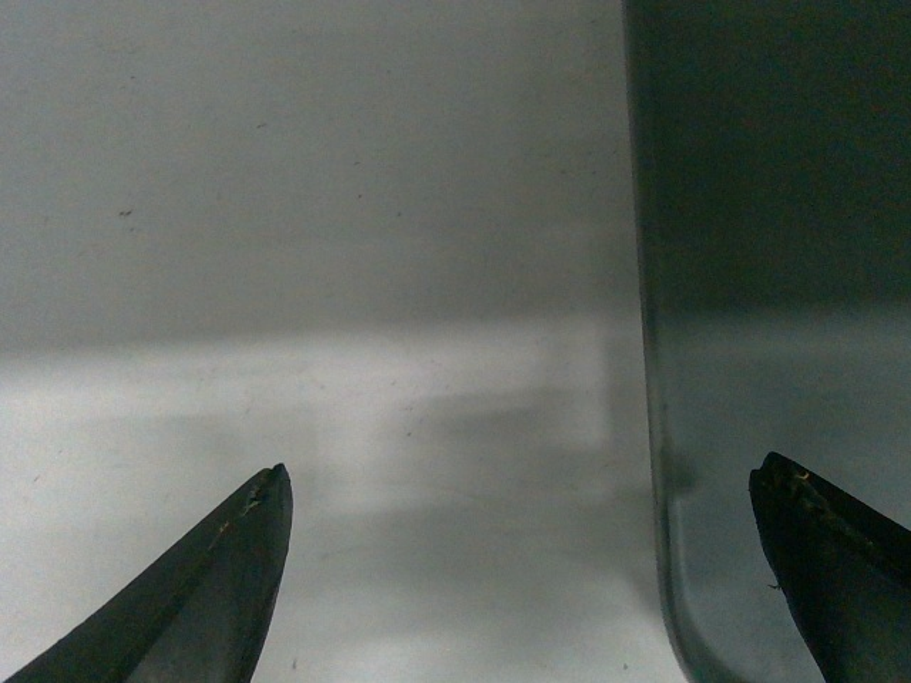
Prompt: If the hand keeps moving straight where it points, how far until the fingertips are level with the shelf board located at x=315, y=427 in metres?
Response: Around 0.020 meters forward.

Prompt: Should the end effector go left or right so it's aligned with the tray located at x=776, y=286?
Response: For the tray located at x=776, y=286, it's right.

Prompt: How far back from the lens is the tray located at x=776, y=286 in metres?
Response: The camera is 0.119 meters from the tray located at x=776, y=286.

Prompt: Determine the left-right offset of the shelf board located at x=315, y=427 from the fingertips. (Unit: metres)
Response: Something like 0.040 meters left.

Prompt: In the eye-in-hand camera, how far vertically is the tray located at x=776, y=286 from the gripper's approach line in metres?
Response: 0.022 meters up.

